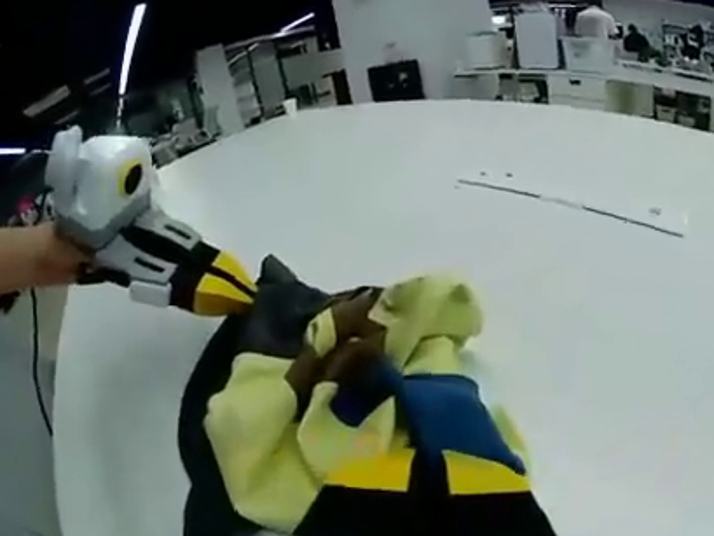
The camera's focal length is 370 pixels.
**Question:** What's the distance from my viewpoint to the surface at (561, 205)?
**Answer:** 35.3 centimetres.

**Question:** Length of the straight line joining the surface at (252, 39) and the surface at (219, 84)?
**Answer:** 92.7 centimetres.

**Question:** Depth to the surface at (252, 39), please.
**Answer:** 509.2 centimetres.

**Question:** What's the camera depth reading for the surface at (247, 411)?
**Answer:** 14.7 centimetres.

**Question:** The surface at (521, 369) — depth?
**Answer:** 19.7 centimetres.

